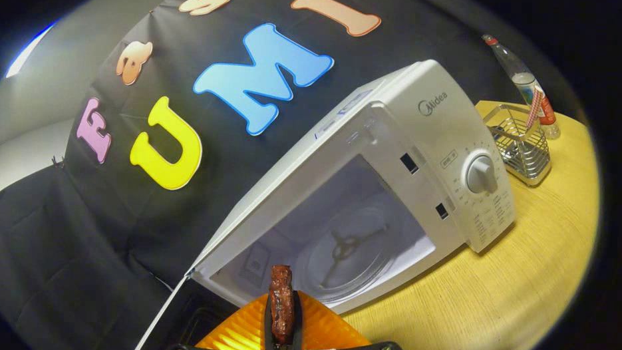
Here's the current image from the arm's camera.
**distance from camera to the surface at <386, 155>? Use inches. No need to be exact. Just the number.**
6

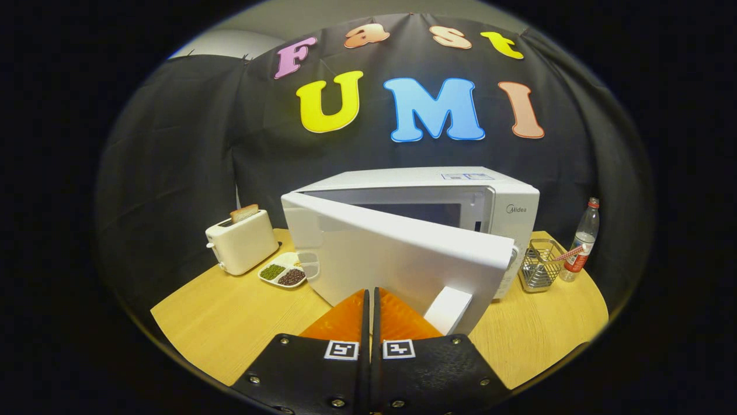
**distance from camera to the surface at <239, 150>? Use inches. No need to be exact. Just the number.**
32

